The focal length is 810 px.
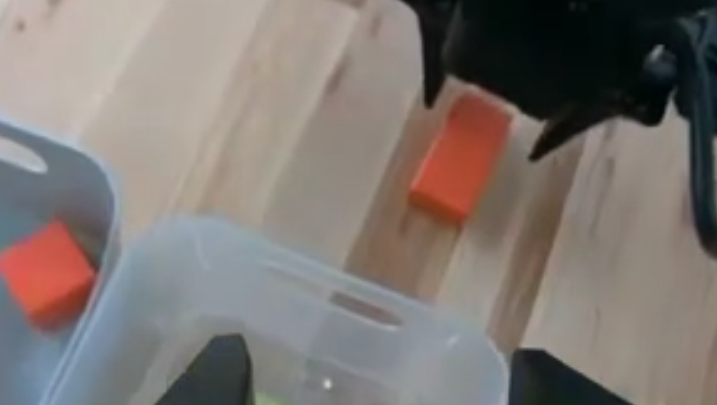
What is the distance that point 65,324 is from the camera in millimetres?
335

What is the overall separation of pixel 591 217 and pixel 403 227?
95 mm

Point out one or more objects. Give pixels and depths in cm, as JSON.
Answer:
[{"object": "lime tub", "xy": [318, 381], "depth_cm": 34.1}]

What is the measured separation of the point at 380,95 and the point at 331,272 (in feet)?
0.35

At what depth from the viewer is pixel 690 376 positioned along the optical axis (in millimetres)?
353

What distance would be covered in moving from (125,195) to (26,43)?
9.3 cm

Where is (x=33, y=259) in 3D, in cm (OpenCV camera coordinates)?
(-12.8, 2.3, 31.8)

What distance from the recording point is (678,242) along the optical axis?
15.46 inches

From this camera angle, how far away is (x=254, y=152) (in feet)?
1.26

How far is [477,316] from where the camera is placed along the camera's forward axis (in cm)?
36.5

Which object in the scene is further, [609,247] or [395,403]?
[609,247]

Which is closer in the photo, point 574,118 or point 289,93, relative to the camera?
point 574,118

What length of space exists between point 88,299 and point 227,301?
5.9cm

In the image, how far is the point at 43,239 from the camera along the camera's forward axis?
0.32 meters

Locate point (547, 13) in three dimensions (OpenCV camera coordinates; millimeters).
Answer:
(58, -58, 252)

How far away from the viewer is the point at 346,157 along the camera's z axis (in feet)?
1.28

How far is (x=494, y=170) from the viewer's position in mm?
397

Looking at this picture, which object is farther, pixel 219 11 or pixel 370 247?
pixel 219 11
